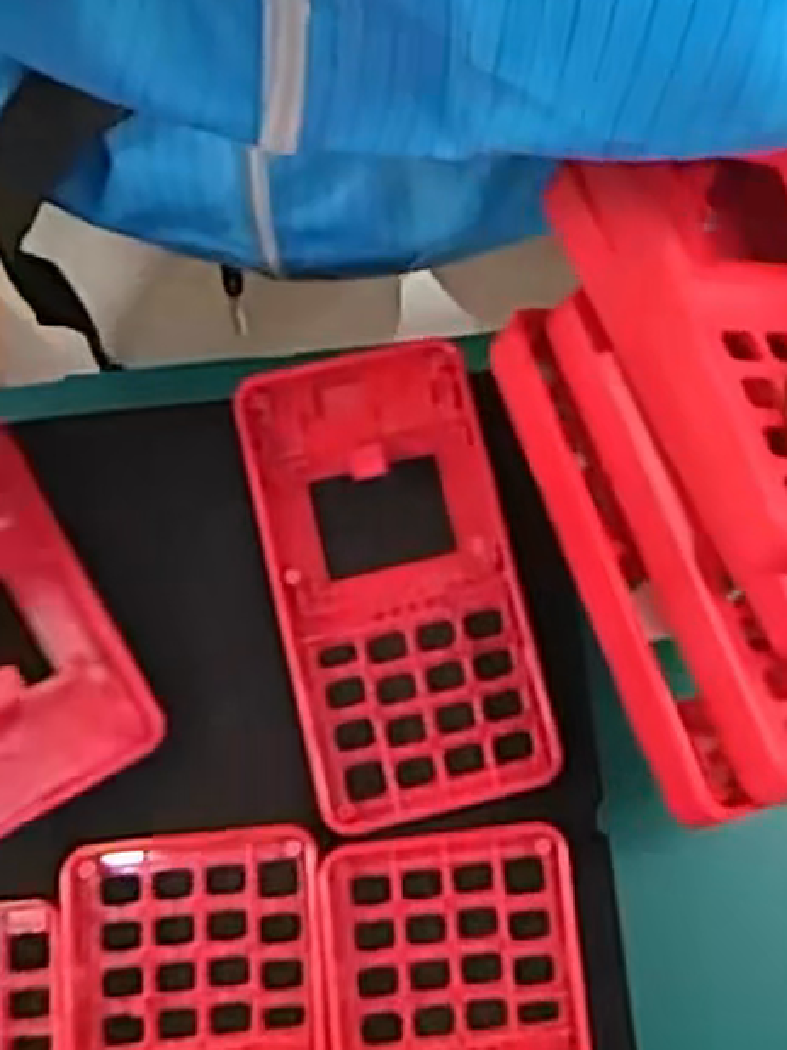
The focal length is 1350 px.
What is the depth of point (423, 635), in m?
0.351
